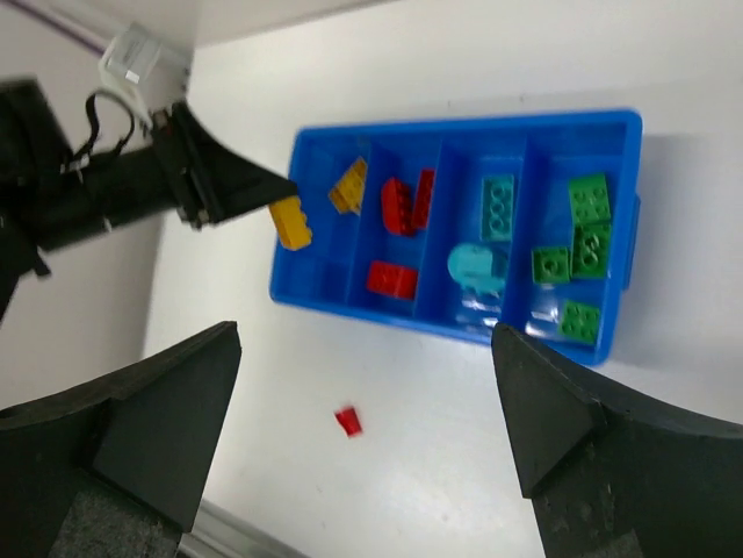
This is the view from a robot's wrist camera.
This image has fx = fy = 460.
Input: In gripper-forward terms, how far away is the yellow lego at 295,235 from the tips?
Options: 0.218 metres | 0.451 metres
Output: 0.218 metres
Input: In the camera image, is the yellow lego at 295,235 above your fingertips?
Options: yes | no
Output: yes
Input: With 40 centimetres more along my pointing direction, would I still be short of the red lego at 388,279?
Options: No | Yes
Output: No
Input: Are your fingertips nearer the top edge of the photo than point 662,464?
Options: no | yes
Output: yes
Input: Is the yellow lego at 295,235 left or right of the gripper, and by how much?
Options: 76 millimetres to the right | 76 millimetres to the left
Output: 76 millimetres to the left
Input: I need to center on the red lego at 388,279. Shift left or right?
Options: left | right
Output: right
